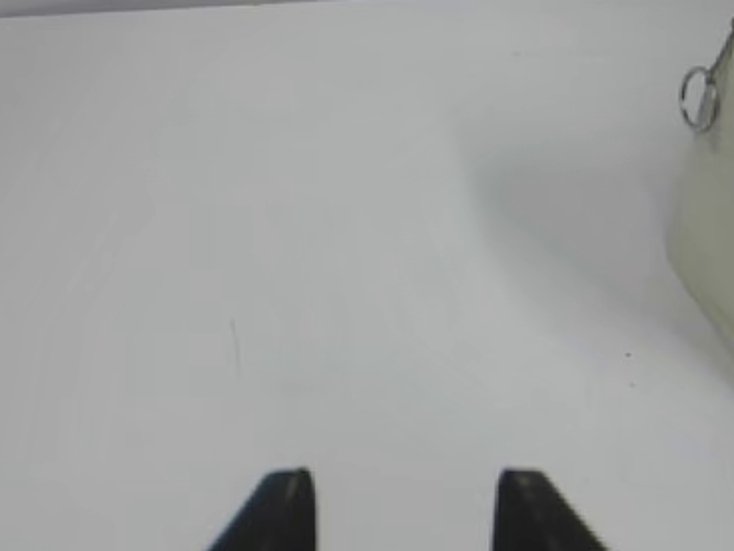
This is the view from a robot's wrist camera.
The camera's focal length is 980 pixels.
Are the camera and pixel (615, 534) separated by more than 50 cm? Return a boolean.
false
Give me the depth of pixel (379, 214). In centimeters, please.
56.2 cm
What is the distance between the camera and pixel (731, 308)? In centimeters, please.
46.9 cm
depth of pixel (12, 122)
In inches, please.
25.3 in
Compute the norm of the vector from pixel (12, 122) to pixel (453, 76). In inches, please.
11.4 in
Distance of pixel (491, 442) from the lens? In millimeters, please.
449 mm
